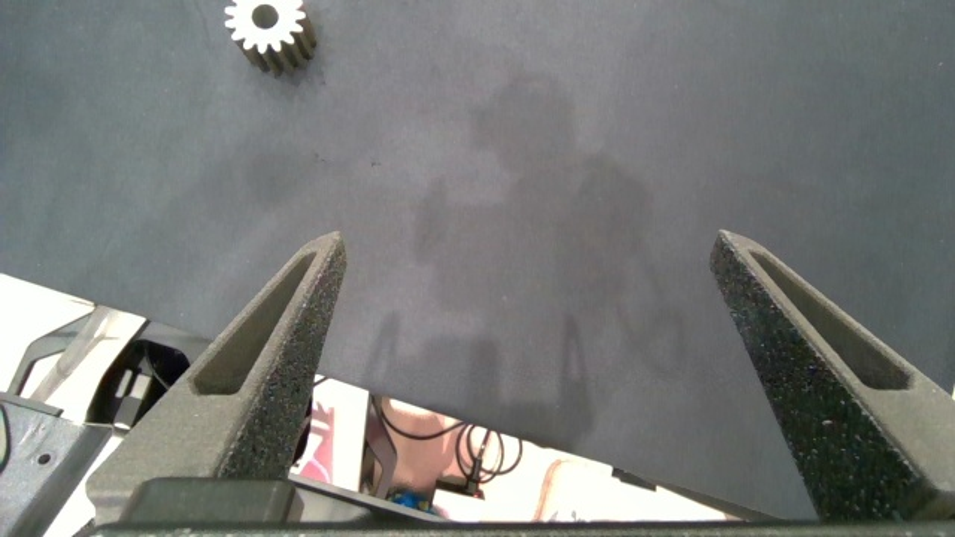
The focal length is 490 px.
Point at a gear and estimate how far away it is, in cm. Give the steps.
Location: (270, 24)
Edges: (232, 38), (315, 38)
Size in the image = 315 - 232 = 83 px
Physical size ≈ 4.3 cm
Depth = focal length · physical size / size in the image = 490 · 4.3 / 83 = 25.4 cm
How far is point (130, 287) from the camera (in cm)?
26.4
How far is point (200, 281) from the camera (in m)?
0.27
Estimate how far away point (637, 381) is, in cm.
28.0
